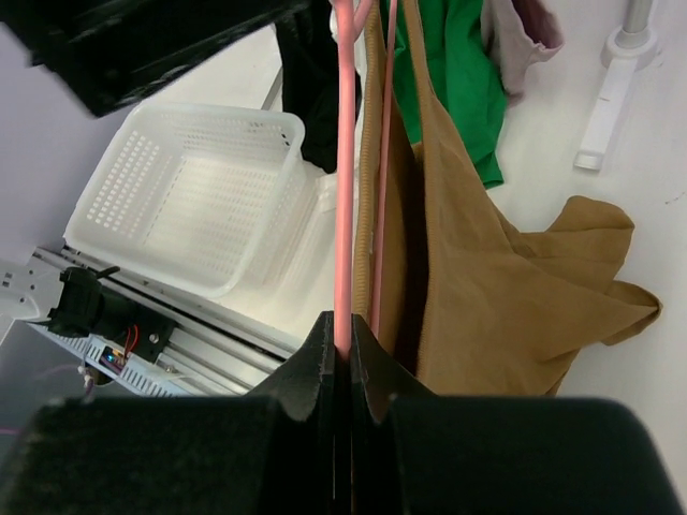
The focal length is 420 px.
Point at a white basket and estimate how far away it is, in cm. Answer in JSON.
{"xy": [199, 199], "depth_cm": 70.4}
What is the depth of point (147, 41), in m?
0.14
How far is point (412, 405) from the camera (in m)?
0.03
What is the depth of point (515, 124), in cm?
55.7
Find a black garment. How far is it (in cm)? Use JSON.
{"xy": [304, 37], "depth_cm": 54.0}
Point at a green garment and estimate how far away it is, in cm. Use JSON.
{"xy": [466, 79], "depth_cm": 51.3}
